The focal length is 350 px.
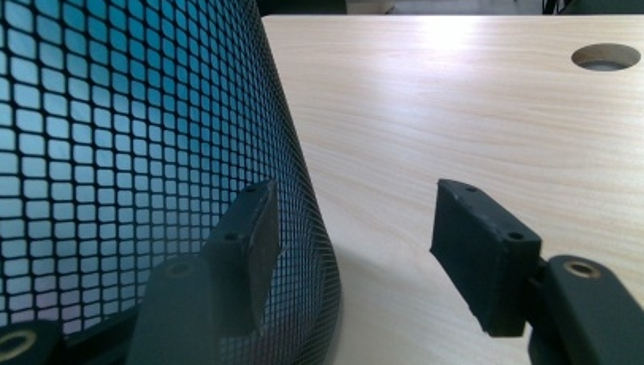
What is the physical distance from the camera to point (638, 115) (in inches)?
10.00

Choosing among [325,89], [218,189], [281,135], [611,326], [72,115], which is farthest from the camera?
[325,89]

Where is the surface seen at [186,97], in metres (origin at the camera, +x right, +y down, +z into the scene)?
(-0.037, -0.023, 0.094)

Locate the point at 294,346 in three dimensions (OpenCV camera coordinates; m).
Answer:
(-0.013, 0.078, 0.163)

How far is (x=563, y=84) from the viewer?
29.9 centimetres

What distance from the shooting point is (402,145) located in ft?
0.987

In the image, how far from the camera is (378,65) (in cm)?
40.7

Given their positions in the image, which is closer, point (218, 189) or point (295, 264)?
point (218, 189)

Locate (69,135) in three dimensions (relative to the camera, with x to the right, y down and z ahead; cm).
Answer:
(-5.4, -1.0, 7.4)

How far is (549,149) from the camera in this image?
254mm

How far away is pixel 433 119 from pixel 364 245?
14.3 centimetres

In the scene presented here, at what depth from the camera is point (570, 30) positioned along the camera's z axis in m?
0.353

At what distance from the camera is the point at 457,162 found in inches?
10.62

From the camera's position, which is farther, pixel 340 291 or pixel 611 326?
pixel 340 291

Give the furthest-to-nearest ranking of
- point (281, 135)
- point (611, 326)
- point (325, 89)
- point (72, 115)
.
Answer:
point (325, 89) > point (281, 135) > point (72, 115) > point (611, 326)

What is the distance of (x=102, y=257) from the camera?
81 mm

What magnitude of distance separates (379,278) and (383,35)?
0.354 m

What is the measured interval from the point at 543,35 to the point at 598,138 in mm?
169

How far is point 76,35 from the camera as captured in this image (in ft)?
0.238

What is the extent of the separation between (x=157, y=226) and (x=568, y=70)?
0.365 metres

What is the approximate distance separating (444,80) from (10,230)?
1.173 feet

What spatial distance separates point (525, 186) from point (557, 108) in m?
0.094

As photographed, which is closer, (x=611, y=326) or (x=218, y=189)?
(x=611, y=326)
